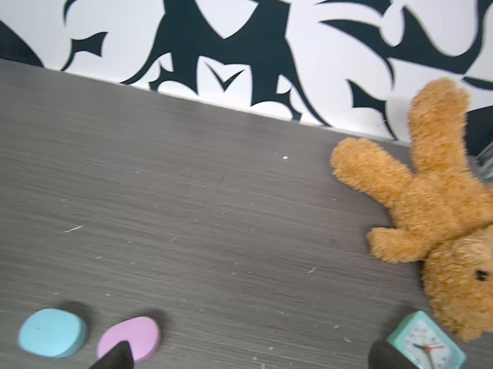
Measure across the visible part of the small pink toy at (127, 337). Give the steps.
Actual size ≈ 6.0 cm
Edges: (102, 335), (159, 341)
Size in the image = √((159 − 102)² + (341 − 335)²) = 57 px
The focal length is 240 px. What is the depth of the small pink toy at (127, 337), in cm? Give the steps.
Depth = focal length × actual size ÷ size in the image = 240 × 6.0 ÷ 57 = 25.3 cm
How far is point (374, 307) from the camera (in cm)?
32.1
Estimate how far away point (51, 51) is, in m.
0.55
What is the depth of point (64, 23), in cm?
50.1
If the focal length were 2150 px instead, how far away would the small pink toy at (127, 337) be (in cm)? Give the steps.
Depth = focal length × actual size ÷ size in the image = 2150 × 6.0 ÷ 57 = 226.3 cm
